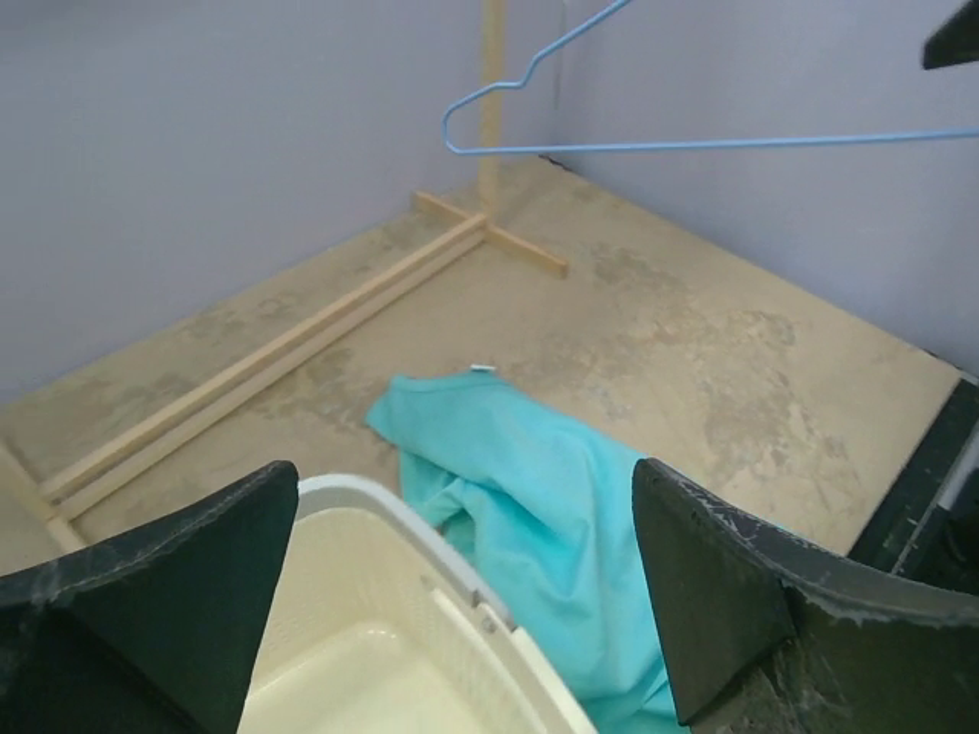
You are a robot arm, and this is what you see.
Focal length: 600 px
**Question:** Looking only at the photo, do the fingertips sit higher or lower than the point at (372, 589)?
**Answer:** In the photo, the fingertips appear higher than the point at (372, 589).

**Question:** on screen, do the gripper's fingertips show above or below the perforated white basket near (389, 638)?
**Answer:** The gripper's fingertips appear above the perforated white basket near (389, 638) in the picture.

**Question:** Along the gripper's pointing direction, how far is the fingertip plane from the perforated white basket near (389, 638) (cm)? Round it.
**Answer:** I'd say 8 cm.

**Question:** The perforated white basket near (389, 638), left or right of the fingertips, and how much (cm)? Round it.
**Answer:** From here, 8 cm to the left.

